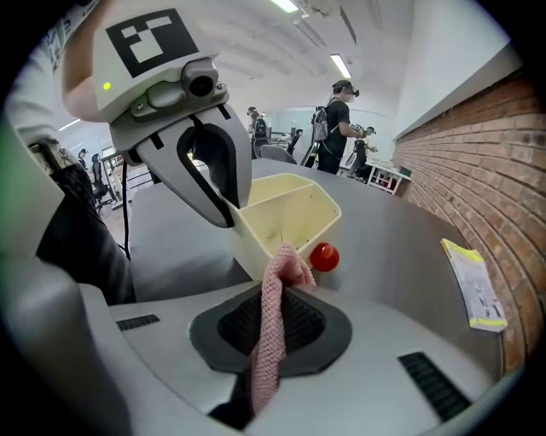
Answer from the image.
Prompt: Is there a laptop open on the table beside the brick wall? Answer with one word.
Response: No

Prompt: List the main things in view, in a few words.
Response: Grippers, yellow container, red ball, pink cloth, packet, table, brick wall, people

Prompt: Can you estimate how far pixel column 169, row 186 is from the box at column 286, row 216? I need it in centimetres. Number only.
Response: 12.9

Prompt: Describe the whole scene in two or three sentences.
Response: A gripper with a black-and-white marker on it is at a pale yellow divided container on a grey table, with a red ball next to it and a pink cloth held in the nearer gripper. A brick wall runs along the right side, with a yellow and white packet near it. In the background, people wearing head gear and backpacks stand in a bright room with ceiling lights.

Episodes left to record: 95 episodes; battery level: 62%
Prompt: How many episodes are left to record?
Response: There are 95 episodes left to record.

